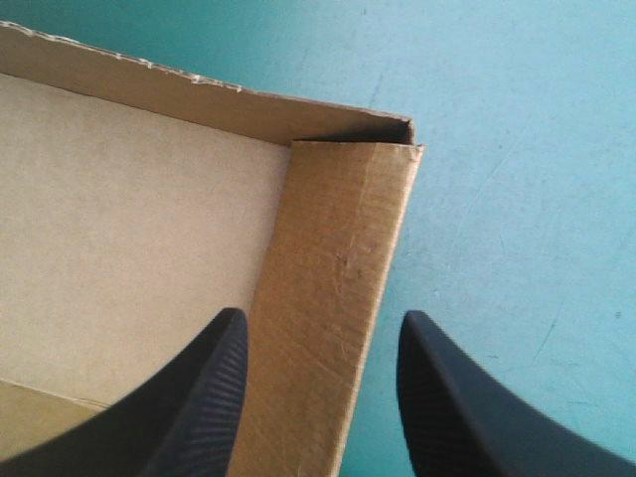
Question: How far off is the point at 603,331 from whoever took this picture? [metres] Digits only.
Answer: 0.284

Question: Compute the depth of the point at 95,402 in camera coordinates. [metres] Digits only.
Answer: 0.286

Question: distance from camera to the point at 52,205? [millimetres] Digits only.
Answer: 284

